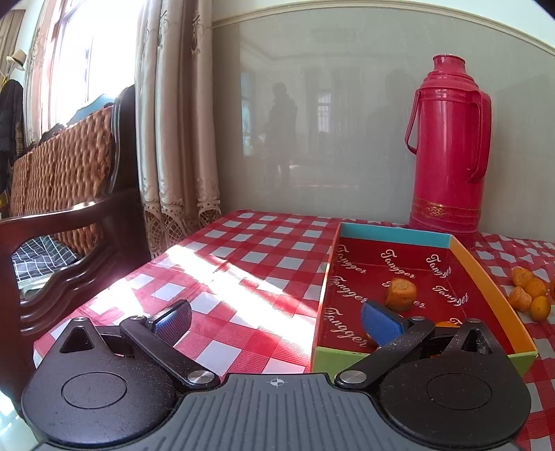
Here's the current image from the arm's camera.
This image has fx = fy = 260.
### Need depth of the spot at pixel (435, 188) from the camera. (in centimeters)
Around 38.0 centimeters

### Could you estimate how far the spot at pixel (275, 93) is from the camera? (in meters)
Around 0.550 meters

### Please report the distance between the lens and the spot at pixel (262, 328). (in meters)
Around 0.233 meters

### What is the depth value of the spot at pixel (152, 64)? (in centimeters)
Around 46.1 centimeters

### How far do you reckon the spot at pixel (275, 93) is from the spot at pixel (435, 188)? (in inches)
Around 16.4 inches

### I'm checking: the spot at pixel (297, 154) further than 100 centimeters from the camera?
Nope

